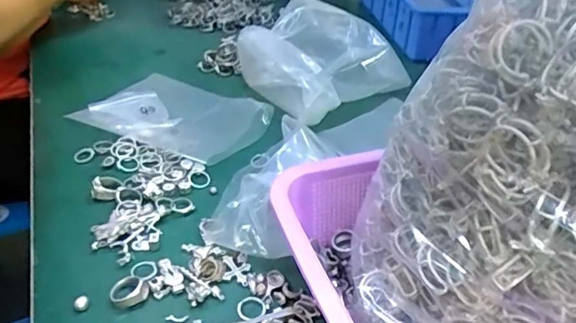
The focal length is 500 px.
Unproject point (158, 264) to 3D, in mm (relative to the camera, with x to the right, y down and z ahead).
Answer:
(-104, 83, 402)

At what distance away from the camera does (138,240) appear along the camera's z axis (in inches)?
16.64

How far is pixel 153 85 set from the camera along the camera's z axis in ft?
2.05

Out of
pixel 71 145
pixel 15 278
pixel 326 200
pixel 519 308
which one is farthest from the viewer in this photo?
pixel 15 278

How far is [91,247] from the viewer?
16.41 inches

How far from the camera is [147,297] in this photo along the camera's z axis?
0.38 meters

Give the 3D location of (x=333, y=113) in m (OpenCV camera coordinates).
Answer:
(0.052, -0.055, 0.578)

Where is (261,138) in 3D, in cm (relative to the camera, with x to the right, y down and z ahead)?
(-2.9, -2.7, 56.6)

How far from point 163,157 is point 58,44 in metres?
0.30

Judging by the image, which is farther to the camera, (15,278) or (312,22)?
(15,278)

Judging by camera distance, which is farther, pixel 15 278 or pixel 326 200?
pixel 15 278

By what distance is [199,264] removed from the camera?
406mm

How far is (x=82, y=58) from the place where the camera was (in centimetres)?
63.9

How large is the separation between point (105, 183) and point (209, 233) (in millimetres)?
118

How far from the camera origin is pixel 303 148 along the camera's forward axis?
43.0 cm

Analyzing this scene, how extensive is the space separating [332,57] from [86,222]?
35.6cm

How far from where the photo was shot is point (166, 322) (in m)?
0.36

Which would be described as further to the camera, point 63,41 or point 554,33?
point 63,41

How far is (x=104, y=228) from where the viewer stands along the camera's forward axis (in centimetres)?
42.4

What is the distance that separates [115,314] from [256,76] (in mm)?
367

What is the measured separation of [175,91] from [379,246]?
1.236 feet

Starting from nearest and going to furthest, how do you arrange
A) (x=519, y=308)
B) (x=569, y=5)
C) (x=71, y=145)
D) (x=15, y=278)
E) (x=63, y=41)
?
(x=569, y=5)
(x=519, y=308)
(x=71, y=145)
(x=63, y=41)
(x=15, y=278)

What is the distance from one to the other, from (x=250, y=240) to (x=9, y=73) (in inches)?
19.70
